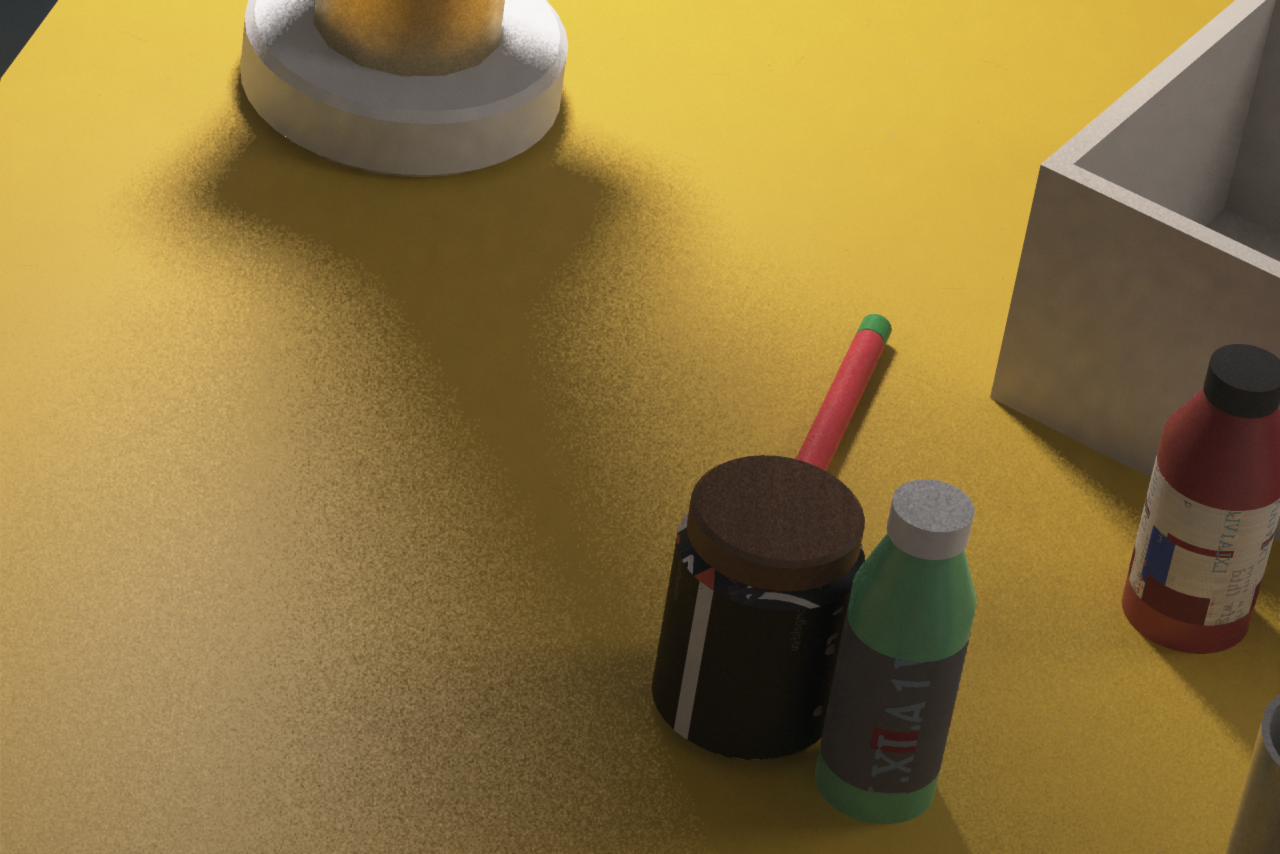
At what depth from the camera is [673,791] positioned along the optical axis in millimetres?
1763

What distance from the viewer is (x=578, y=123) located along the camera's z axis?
2101mm

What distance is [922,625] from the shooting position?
1.70 metres

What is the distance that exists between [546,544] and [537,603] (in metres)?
0.04

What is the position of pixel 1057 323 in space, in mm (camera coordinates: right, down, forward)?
(172, -43, 1940)

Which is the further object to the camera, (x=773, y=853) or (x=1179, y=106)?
(x=1179, y=106)

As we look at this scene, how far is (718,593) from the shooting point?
1.73 meters

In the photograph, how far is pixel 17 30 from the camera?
164.4cm

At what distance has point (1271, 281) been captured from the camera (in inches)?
73.54

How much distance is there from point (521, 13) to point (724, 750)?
457 mm

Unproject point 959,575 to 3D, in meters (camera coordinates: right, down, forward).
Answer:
(0.116, 0.054, 1.705)

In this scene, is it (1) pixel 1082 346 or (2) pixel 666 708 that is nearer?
(2) pixel 666 708

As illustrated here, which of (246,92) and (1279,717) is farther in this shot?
(246,92)

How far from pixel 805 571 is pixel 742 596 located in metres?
0.03

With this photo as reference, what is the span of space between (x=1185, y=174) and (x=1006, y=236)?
86 mm

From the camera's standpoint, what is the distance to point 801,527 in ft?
5.70

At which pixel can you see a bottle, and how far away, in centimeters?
(900, 660), 171.3 centimeters

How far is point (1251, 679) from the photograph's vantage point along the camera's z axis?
1.86 m
